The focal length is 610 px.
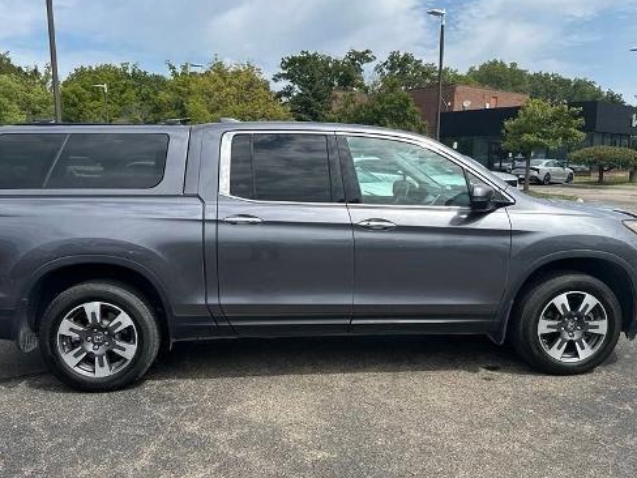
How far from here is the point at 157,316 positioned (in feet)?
14.1

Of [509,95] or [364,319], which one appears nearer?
[364,319]

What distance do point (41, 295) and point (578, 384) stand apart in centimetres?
387

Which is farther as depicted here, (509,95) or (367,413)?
(509,95)

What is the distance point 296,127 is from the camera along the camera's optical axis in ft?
14.7

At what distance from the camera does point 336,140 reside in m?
4.43

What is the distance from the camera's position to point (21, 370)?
15.1ft

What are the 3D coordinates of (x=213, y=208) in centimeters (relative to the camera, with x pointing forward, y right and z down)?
(416, -71, -21)

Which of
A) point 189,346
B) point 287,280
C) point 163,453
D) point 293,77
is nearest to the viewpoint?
point 163,453

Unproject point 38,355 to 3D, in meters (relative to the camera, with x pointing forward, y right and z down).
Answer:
(4.90, -2.27, 0.95)

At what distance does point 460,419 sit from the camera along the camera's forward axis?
3.82m

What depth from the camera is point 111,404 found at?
3.99 meters

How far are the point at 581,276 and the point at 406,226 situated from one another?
4.55ft

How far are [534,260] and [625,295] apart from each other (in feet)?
2.79

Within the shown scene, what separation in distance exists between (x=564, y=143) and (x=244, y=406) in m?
31.6

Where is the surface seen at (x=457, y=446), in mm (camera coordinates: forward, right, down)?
(3480, 790, 1177)

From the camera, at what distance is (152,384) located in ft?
14.2

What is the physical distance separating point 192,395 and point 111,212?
1.35 metres

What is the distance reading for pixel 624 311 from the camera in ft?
15.5

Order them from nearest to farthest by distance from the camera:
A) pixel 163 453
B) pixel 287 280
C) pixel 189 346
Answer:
pixel 163 453, pixel 287 280, pixel 189 346

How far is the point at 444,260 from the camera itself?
436cm

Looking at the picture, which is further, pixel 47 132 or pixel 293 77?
pixel 293 77

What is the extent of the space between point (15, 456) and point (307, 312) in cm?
199
